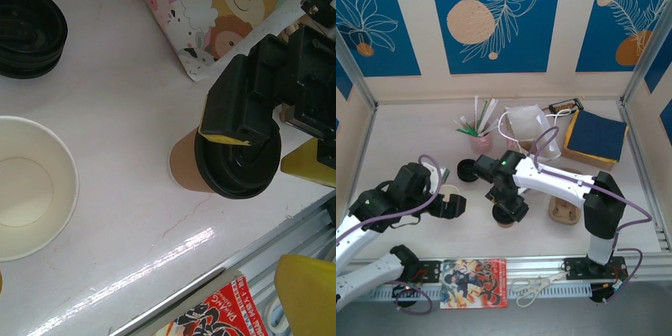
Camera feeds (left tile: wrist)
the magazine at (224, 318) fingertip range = 27.1cm.
